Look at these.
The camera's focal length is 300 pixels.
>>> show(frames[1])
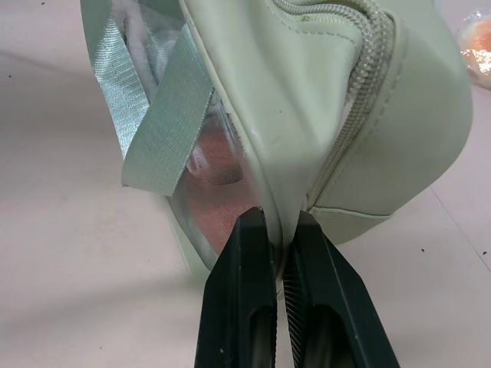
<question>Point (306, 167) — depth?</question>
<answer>2.9 inches</answer>
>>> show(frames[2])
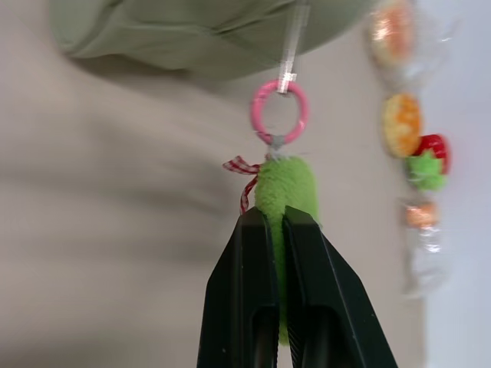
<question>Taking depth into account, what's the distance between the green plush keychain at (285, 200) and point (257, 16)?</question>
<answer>2.6 inches</answer>
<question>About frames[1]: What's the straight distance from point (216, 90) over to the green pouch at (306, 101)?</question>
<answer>0.9 inches</answer>
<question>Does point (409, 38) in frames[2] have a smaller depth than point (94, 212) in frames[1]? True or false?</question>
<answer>false</answer>
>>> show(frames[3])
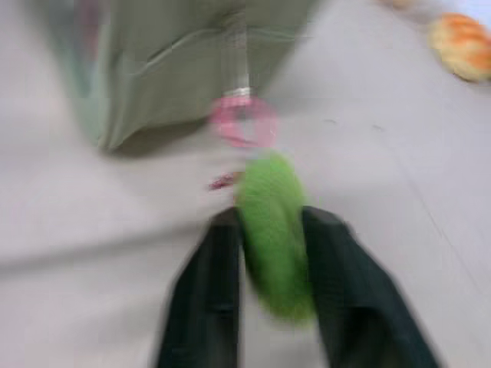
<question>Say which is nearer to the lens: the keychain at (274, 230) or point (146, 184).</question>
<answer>the keychain at (274, 230)</answer>
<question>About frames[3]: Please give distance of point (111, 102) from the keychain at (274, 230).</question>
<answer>3.6 inches</answer>
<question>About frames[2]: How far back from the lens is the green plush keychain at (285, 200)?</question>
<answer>3.7 inches</answer>
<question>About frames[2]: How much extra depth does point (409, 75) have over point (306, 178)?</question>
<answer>14.8 inches</answer>
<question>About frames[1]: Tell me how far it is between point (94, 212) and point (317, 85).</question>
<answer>6.9 inches</answer>
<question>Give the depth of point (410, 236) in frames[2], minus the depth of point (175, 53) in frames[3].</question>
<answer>14.5 inches</answer>
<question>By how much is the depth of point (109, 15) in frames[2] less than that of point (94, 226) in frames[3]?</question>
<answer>1.1 inches</answer>
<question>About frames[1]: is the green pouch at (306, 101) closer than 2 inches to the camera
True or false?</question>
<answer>false</answer>
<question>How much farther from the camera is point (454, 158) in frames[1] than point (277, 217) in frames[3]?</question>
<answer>0.8 inches</answer>
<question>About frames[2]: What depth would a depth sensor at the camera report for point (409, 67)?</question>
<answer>18.1 inches</answer>
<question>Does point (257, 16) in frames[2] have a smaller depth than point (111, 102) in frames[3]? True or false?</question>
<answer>true</answer>
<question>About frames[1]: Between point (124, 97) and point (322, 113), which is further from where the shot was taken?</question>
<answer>point (124, 97)</answer>
